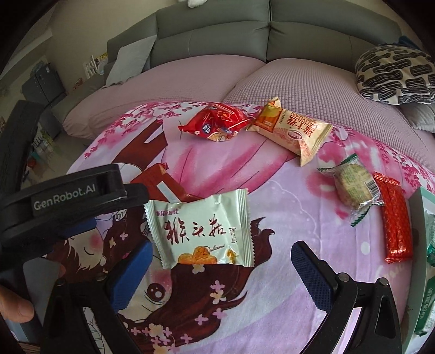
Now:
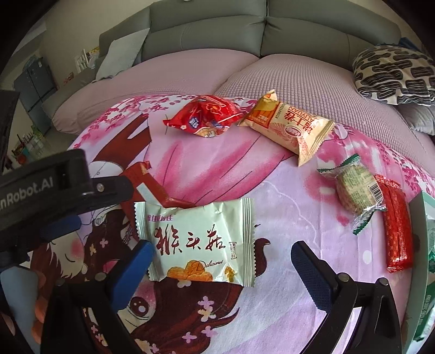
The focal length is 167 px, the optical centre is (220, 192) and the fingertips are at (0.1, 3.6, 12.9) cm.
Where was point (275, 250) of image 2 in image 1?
[279, 239]
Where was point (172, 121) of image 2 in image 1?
[186, 127]
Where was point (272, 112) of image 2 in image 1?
[276, 117]
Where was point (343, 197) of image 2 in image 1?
[341, 193]
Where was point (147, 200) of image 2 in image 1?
[166, 196]
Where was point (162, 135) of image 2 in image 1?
[177, 139]
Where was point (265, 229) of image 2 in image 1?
[270, 221]
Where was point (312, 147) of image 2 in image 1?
[313, 149]
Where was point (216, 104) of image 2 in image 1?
[226, 112]
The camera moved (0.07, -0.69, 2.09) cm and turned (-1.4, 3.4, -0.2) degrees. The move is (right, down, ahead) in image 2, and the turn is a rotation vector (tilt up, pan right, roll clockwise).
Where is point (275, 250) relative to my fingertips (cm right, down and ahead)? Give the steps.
Match in image 1: (279, 239)
Lens distortion: small
Without the rotation = (279, 239) rotated by (1.4, -3.4, 0.2) degrees = (268, 234)
Parallax in y = 234 - 250 = -16 px
Pixels from centre = 234 - 192 = 42 px
Depth = (focal length * move down - pixels from centre * move ahead) / parallax = (167 * (-0.69) - 42 * 2.09) / (-16) = (-115.23 - 87.78) / (-16) = -203.01 / (-16) = 12.7 cm
Right of the camera ≈ 4.5 cm
Down from the camera ≈ 4.8 cm
From the fingertips = (right, down, depth) - fingertips = (4.5, 4.8, 12.7) - (0.1, 3.6, 12.9) = (4.4, 1.2, -0.2) cm
Is that point where the fingertips would close? maybe
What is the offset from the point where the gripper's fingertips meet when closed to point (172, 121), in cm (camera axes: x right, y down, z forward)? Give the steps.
Match in image 1: (186, 127)
Lens distortion: small
Without the rotation = (186, 127) rotated by (1.4, -3.4, 0.2) degrees = (175, 121)
Parallax in x = 175 - 172 = 3 px, too small to triangulate
Estimated depth ≈ 17.4 cm
Right of the camera ≈ -5.5 cm
Down from the camera ≈ -8.1 cm
From the fingertips = (right, down, depth) - fingertips = (-5.5, -8.1, 17.4) - (0.1, 3.6, 12.9) = (-5.6, -11.7, 4.5) cm
Is that point where the fingertips would close? no
